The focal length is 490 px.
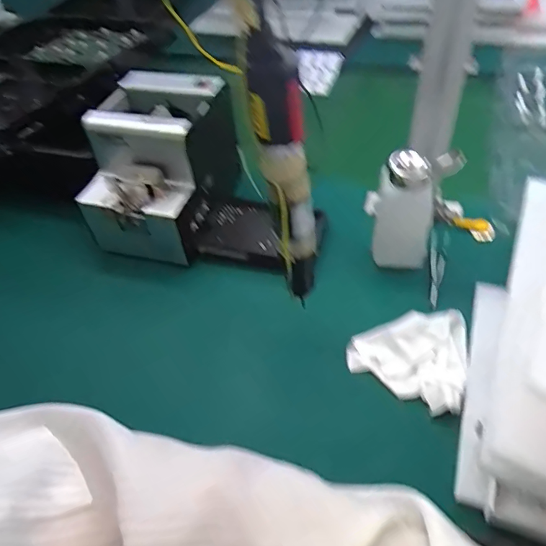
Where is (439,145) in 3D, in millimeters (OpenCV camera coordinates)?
(173, -133, 510)

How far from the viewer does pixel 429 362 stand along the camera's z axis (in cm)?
45.0

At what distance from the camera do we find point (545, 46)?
0.878m

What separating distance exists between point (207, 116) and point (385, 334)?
0.985ft

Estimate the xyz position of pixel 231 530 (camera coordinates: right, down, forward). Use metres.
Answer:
(-0.018, 0.111, 0.212)

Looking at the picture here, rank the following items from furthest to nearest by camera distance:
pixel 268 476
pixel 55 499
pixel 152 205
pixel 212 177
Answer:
pixel 212 177 > pixel 152 205 > pixel 268 476 > pixel 55 499

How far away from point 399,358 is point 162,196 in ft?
0.989

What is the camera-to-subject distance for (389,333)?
471 millimetres

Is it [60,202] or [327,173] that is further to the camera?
[327,173]

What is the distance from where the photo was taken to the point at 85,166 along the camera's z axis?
63.3 centimetres

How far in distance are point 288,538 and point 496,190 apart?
53.1 centimetres

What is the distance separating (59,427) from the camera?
255 mm

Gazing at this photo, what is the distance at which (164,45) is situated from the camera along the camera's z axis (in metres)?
0.941

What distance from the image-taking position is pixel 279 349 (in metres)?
0.630

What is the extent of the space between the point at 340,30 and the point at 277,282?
0.672 meters

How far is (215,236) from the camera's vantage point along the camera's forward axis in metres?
0.590

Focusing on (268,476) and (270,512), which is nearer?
(270,512)

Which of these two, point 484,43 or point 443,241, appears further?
point 484,43

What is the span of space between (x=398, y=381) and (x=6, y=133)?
1.800 ft

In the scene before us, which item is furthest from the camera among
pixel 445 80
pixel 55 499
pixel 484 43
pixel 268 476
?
pixel 484 43

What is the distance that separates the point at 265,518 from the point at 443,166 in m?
0.348

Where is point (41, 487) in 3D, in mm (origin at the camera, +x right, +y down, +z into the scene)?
(-100, 93, 212)

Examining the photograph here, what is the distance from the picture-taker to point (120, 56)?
2.900 ft
